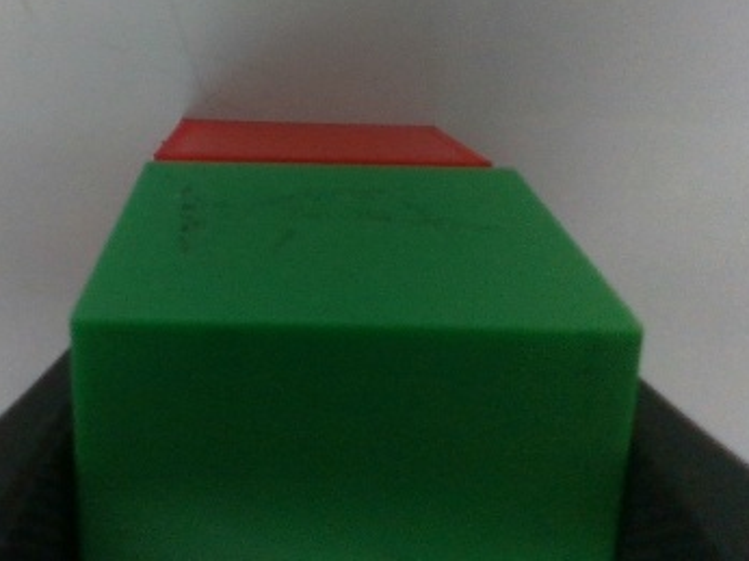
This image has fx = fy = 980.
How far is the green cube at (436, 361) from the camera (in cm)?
9.0
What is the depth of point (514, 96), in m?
0.188
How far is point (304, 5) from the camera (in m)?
0.184
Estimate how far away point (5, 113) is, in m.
0.186
